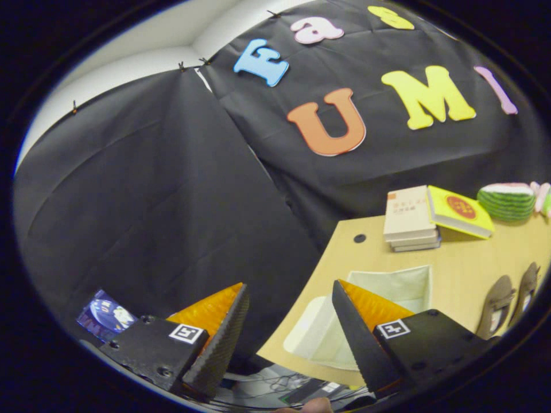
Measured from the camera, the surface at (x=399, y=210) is 22.0 in away.
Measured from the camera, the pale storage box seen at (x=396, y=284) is 12.7 in away.
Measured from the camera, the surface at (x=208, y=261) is 31.4 in away.
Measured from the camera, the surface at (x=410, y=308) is 12.2 in away.
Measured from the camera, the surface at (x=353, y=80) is 20.2 in away.
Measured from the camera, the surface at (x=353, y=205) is 34.2 in away.
